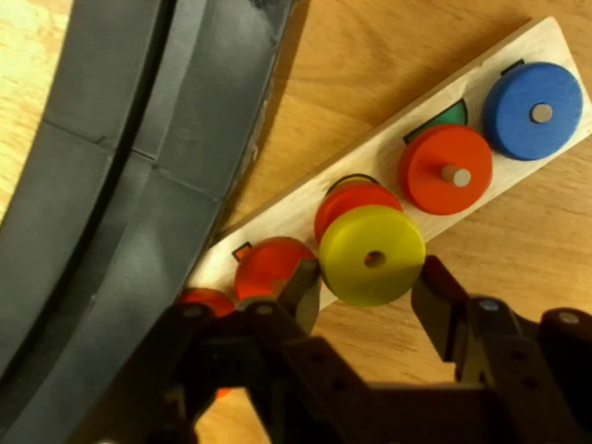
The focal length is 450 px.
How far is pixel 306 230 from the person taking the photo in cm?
19.3

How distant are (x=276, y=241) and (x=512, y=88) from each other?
4.27 inches

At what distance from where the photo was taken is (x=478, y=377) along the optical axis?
0.342ft

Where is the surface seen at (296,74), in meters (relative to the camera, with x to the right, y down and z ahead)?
(0.000, -0.061, 0.187)

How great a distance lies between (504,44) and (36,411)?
230mm

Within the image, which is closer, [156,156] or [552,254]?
[156,156]

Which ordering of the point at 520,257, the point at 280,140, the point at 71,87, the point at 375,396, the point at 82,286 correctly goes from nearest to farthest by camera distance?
the point at 375,396
the point at 71,87
the point at 82,286
the point at 280,140
the point at 520,257

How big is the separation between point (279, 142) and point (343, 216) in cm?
5.5

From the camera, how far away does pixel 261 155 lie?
0.195 m

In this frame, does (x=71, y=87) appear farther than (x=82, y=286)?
No

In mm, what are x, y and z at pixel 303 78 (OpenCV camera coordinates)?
(3, -60, 187)

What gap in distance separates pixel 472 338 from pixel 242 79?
0.100 meters

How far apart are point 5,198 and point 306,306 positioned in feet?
0.470

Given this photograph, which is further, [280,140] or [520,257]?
[520,257]

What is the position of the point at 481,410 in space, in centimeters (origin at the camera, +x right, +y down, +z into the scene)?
(3.7, 3.7, 9.0)

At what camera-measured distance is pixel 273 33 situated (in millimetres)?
140

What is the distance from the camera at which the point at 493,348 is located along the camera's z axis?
0.330ft

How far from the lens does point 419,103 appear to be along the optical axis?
7.25 inches

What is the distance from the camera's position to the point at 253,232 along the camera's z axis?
0.192 metres

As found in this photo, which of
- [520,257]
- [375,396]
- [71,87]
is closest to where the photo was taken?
[375,396]

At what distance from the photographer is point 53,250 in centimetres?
15.2

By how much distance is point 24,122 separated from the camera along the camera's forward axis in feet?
0.588

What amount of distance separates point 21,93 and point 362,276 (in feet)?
0.491
